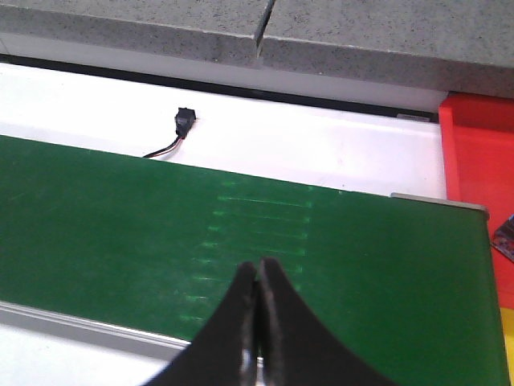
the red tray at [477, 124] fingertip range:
44.9 cm
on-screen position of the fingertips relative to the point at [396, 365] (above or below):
above
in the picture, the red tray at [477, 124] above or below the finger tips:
above
